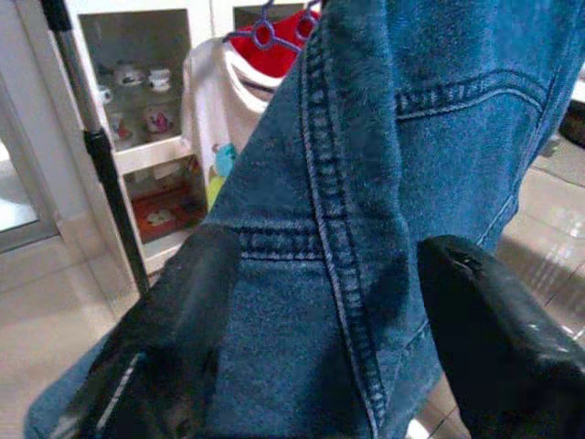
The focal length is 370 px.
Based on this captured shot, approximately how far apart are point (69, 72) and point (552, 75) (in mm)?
482

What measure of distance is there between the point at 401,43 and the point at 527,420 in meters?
0.093

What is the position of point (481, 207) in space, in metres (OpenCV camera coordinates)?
(0.068, -0.004, 0.133)

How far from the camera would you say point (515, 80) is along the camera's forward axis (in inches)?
4.77

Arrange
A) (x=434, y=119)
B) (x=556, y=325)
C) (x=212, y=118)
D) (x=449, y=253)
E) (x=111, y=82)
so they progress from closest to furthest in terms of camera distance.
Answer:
(x=556, y=325) → (x=449, y=253) → (x=434, y=119) → (x=212, y=118) → (x=111, y=82)

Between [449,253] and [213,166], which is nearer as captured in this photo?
[449,253]

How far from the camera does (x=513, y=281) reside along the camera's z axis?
7.1cm

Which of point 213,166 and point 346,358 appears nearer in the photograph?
point 346,358

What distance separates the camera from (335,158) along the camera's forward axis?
0.332 feet

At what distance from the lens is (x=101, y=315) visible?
1142mm

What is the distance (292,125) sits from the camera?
0.104m

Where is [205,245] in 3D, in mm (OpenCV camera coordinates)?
(-22, 7, 92)

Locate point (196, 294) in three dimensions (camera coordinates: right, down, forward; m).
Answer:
(-0.018, 0.014, 0.069)

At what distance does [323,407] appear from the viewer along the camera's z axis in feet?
0.364

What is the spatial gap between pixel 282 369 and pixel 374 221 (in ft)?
0.169

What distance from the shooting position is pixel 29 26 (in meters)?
0.878

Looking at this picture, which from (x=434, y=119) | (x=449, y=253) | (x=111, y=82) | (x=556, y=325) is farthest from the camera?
(x=111, y=82)

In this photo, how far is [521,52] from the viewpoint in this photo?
0.121 meters

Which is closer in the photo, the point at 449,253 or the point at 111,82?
the point at 449,253

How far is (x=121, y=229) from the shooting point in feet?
1.856

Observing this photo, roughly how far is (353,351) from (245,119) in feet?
1.987

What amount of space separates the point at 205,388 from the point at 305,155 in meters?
0.063

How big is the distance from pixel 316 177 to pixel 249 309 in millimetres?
42
